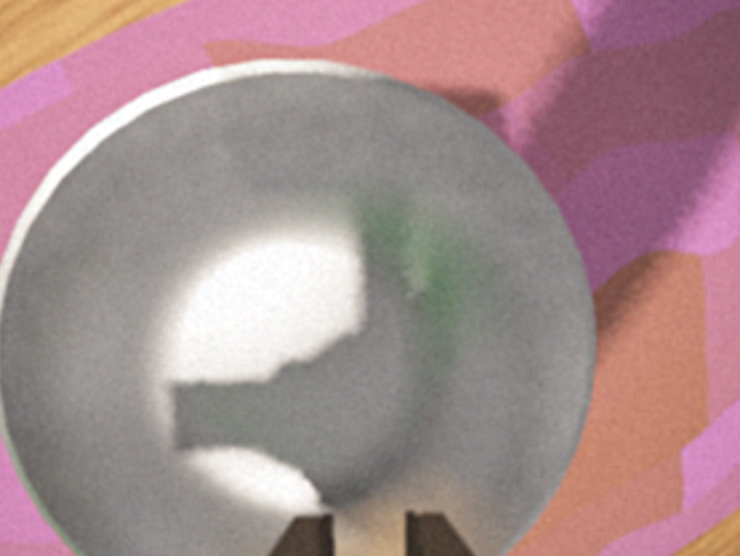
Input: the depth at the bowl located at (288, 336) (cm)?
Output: 19.6 centimetres
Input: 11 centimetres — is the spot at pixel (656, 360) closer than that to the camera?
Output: no
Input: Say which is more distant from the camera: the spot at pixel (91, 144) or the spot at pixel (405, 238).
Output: the spot at pixel (405, 238)
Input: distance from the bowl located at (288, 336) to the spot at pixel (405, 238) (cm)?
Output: 5.2 centimetres
